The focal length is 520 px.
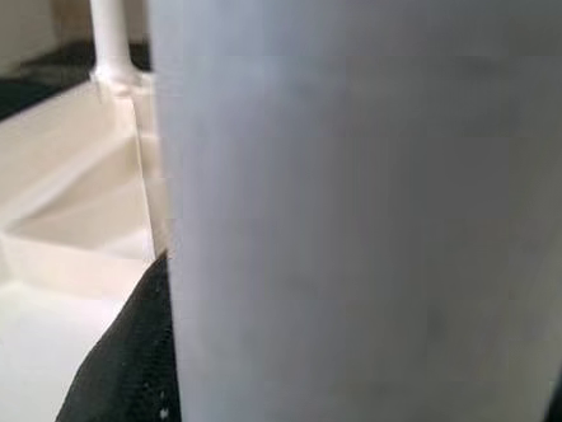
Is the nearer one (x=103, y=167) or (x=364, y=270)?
(x=364, y=270)

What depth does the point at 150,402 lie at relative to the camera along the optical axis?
0.201 feet

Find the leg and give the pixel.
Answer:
(393,211)

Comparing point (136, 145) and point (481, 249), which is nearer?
point (481, 249)

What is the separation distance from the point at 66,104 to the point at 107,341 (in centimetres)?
46.2

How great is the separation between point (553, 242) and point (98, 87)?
1.730 feet

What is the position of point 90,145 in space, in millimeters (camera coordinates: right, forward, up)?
(-160, 429, 55)

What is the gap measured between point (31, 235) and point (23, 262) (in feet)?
0.081

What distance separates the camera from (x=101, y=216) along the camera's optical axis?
0.351 metres

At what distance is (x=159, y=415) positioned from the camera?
6.1cm

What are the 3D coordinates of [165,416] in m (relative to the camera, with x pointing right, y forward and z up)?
(-0.014, 0.062, -0.024)

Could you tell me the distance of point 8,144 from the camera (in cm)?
40.5

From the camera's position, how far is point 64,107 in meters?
0.473

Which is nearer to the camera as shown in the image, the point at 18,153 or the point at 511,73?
the point at 511,73

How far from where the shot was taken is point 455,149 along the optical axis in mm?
48

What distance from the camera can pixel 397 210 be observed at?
51 millimetres

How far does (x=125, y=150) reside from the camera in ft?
1.411
